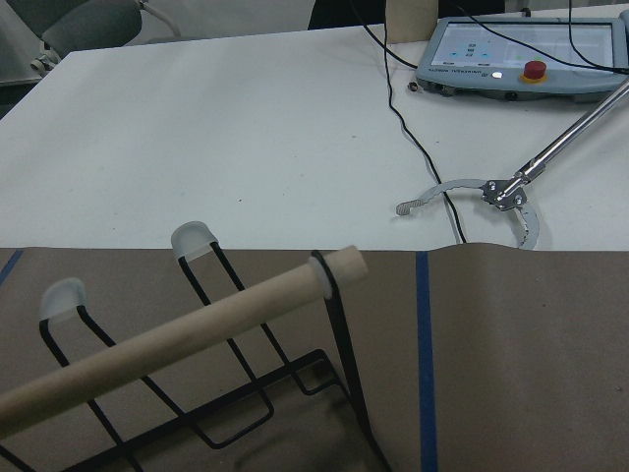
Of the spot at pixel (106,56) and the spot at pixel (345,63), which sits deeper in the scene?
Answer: spot at pixel (106,56)
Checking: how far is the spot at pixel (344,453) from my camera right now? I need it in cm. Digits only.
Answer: 28.7
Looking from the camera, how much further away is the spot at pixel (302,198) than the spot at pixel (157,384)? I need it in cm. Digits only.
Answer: 28.0
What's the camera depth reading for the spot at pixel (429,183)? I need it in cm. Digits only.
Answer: 60.0
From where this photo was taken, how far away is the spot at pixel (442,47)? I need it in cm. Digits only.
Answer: 77.3
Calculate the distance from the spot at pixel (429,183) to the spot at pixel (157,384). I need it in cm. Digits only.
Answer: 41.6
